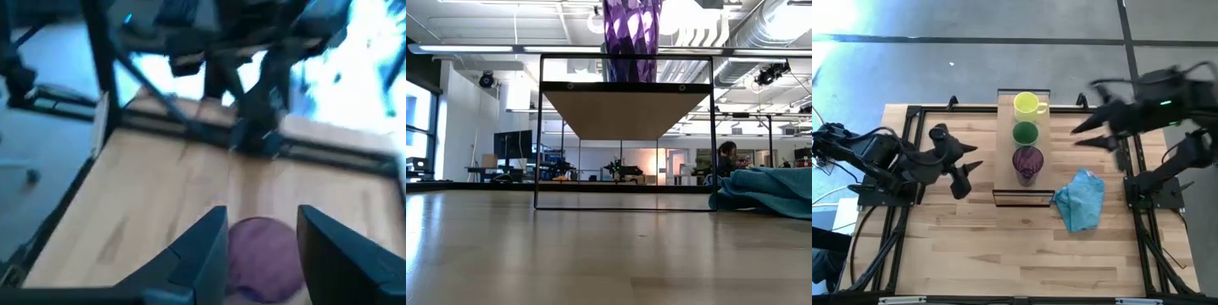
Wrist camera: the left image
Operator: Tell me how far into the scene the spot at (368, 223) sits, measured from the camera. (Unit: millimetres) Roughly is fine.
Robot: 700
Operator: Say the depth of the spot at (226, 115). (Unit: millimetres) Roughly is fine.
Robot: 936
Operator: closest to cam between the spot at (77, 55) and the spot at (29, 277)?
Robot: spot at (29, 277)
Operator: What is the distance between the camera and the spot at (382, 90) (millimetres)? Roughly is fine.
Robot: 2662
